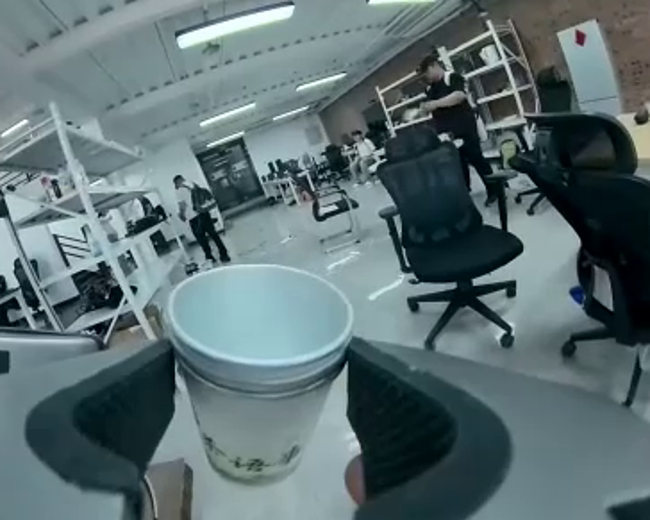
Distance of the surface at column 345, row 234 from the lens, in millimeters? 3436 mm
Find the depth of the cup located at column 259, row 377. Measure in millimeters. 79 mm
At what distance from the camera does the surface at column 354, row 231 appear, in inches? 130 in
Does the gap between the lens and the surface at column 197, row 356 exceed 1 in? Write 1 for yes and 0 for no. 1
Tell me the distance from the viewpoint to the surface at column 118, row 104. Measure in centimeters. 262 cm
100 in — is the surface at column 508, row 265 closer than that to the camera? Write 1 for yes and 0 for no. 1
